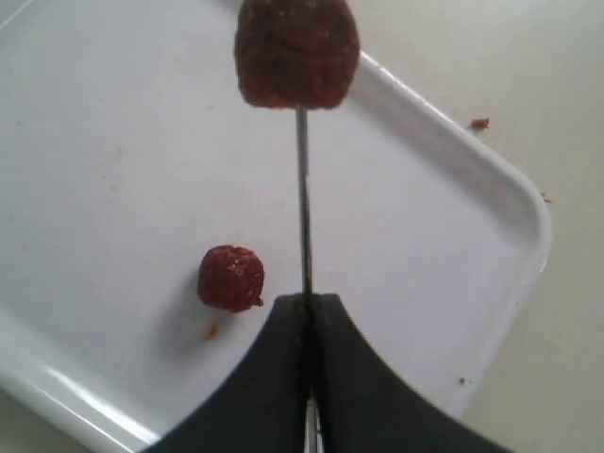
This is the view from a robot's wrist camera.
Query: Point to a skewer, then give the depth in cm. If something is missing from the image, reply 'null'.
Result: (x=302, y=189), 20.8 cm
